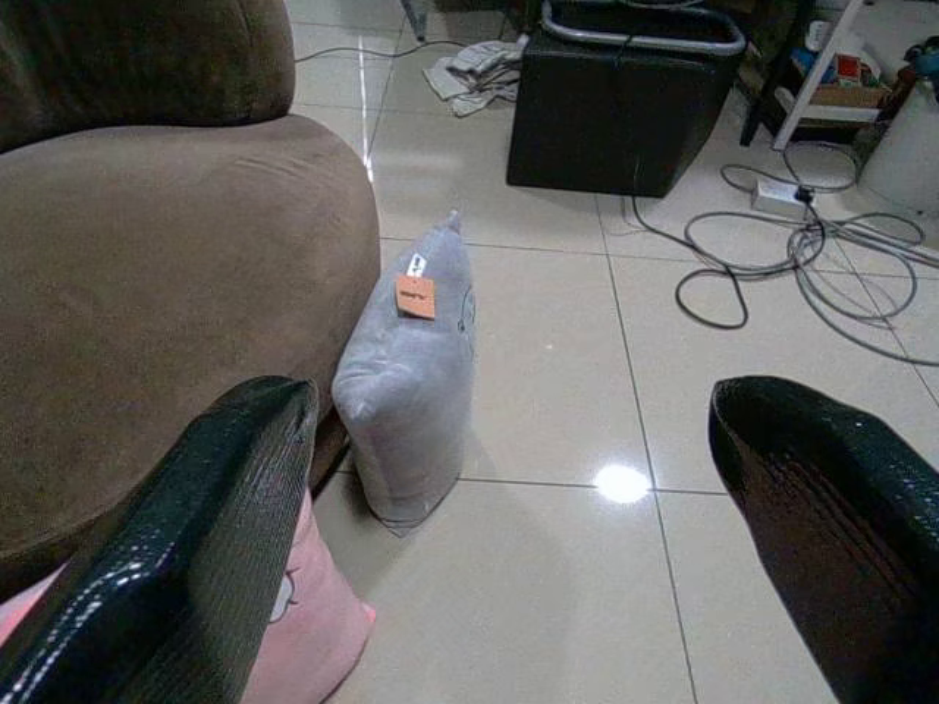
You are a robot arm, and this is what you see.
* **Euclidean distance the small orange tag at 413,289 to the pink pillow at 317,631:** 0.343 m
